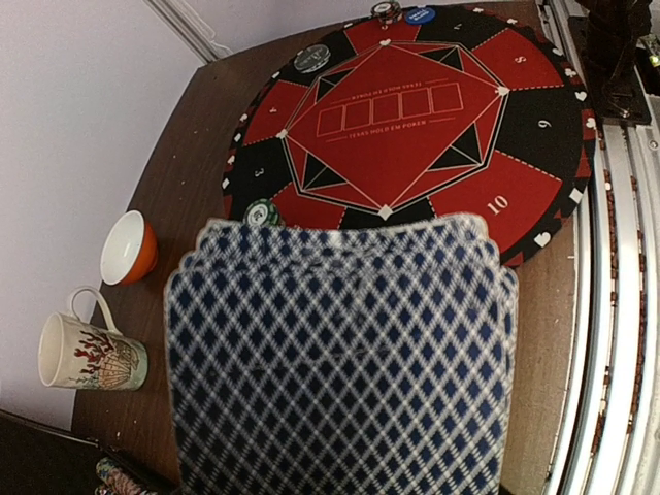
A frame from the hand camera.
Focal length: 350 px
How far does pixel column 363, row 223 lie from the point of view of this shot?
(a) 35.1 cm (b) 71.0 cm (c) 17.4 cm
a

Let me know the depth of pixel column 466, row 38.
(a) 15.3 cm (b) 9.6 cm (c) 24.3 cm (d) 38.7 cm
d

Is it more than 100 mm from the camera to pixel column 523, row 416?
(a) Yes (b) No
a

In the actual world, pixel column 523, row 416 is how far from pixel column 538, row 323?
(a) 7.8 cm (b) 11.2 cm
a

